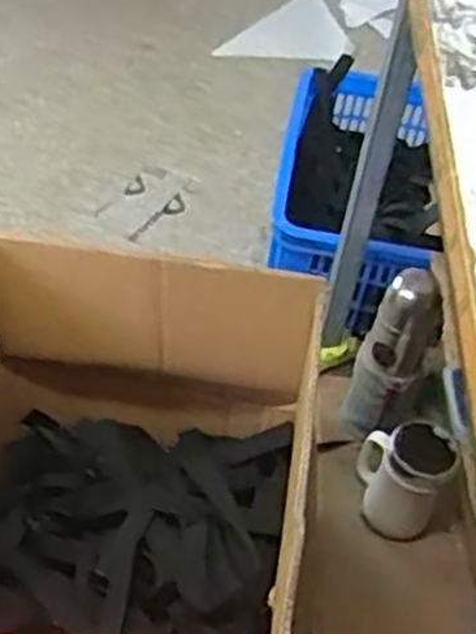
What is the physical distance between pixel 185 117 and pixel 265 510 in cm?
111.5

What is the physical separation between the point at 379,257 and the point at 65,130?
0.87m

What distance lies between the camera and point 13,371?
38.79 inches

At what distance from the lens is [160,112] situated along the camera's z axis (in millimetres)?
1851

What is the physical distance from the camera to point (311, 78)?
150.6 cm

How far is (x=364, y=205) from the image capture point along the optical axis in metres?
1.08

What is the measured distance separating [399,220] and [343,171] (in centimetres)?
18.5

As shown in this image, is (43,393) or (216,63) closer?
(43,393)

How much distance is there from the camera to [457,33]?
69.5cm

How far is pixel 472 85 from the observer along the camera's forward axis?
25.71 inches

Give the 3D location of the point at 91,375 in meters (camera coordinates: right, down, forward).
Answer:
(-0.164, 0.066, 1.004)

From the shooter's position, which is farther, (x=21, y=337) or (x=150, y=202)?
(x=150, y=202)

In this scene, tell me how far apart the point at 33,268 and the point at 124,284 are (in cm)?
9.0

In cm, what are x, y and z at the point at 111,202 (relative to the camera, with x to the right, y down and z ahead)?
(-23.5, -21.0, 166.8)

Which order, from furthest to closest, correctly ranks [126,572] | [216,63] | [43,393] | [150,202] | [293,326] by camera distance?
[216,63]
[150,202]
[43,393]
[126,572]
[293,326]

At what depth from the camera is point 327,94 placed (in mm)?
1517

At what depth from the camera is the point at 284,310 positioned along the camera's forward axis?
2.729ft

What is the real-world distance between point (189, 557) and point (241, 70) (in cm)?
136.0

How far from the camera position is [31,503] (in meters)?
0.99

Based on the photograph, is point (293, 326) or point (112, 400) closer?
point (293, 326)

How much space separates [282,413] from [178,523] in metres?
0.16

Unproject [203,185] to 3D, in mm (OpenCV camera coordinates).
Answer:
(-66, -244, 1700)

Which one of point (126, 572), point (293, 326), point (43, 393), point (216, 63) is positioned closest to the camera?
point (293, 326)
